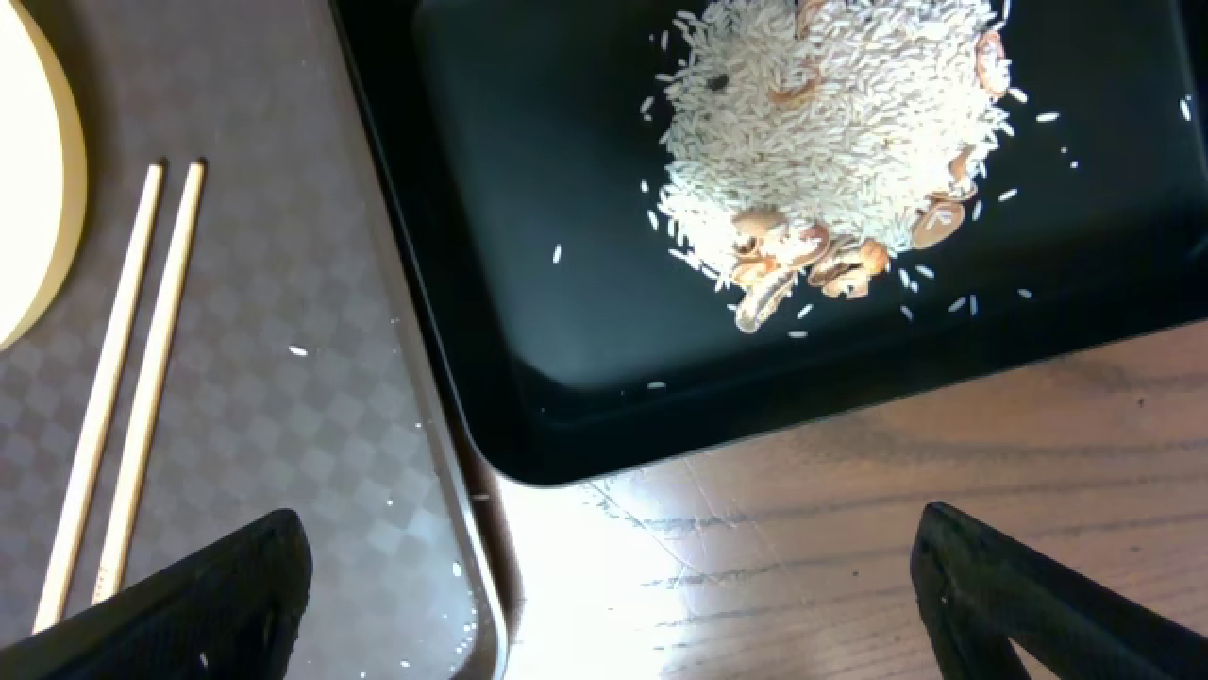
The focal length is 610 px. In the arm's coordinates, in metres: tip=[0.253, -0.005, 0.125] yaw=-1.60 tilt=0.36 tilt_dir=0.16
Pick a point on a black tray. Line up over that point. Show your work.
Black tray: pixel (529, 284)
Where the gripper would land: (624, 402)
Error right in the picture: about -0.036 m
Error up in the picture: about 0.044 m
Picture right, in the arm's axes = (cos(yaw), sin(yaw)) = (cos(-1.60), sin(-1.60)) = (-0.029, -1.000)
Picture up, in the arm's axes = (-sin(yaw), cos(yaw)) = (1.000, -0.029)
Move = error right * picture right + error up * picture up = -0.036 * (-0.029, -1.000) + 0.044 * (1.000, -0.029) = (0.045, 0.035) m
Target = tip + move = (0.253, -0.005) + (0.045, 0.035) = (0.298, 0.030) m
Length of the move = sqrt(0.045^2 + 0.035^2) = 0.057 m
Lined up to begin with (within 0.02 m)? 0.057 >= 0.02, so no
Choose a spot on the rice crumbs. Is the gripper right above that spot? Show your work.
Rice crumbs: pixel (829, 131)
Where the gripper would land: (624, 402)
Error right in the picture: about 0.070 m
Error up in the picture: about 0.097 m
Picture right, in the arm's axes = (cos(yaw), sin(yaw)) = (cos(-1.60), sin(-1.60)) = (-0.029, -1.000)
Picture up, in the arm's axes = (-sin(yaw), cos(yaw)) = (1.000, -0.029)
Move = error right * picture right + error up * picture up = 0.070 * (-0.029, -1.000) + 0.097 * (1.000, -0.029) = (0.095, -0.073) m
Target = tip + move = (0.253, -0.005) + (0.095, -0.073) = (0.348, -0.078) m
Length of the move = sqrt(0.095^2 + (-0.073)^2) = 0.120 m
Lined up (within 0.02 m)? 0.120 >= 0.02, so no
